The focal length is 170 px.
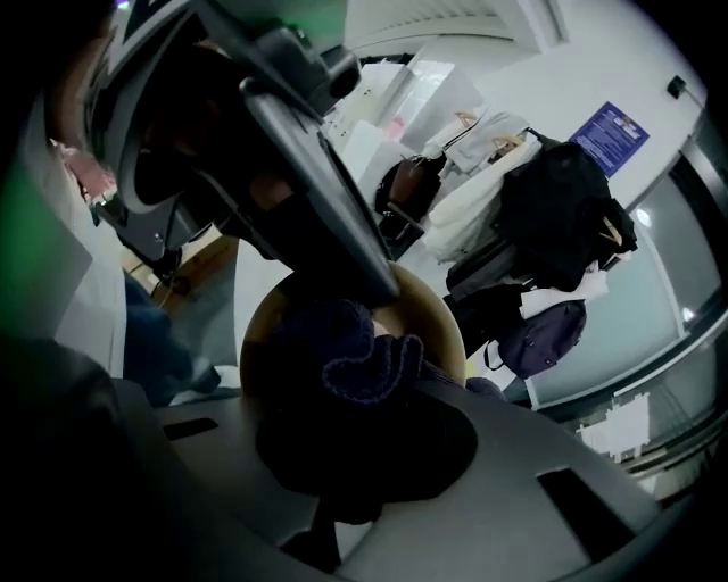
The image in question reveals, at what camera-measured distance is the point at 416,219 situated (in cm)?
113.5

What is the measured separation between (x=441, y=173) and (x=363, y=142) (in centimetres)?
63.6

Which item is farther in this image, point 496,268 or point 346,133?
point 346,133

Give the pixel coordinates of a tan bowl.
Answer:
(443, 323)

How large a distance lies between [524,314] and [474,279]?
0.798ft

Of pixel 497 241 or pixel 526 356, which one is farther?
pixel 497 241

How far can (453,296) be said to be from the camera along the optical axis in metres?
0.74

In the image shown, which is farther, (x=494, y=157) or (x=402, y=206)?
(x=402, y=206)

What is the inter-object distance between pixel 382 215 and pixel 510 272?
0.93 metres

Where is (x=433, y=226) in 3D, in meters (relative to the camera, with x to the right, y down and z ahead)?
(0.283, -0.295, 0.751)

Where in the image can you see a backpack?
(545,332)

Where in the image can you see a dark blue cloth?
[366, 362]

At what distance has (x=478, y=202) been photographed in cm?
59.6

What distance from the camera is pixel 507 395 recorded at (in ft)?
3.52

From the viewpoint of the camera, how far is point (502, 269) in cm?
56.4

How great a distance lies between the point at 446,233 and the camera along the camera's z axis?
74.7cm

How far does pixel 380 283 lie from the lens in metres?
0.07

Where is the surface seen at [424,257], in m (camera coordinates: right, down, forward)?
(0.393, -0.247, 1.264)

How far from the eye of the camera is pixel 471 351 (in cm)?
72.6

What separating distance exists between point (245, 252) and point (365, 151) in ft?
3.69
